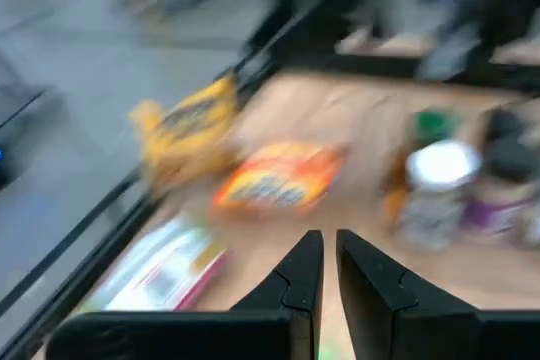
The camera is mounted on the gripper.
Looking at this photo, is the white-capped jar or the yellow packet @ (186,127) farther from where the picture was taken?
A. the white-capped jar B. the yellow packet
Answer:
B
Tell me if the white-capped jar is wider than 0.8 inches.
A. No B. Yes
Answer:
B
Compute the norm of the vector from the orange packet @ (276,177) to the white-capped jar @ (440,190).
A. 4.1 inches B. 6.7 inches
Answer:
B
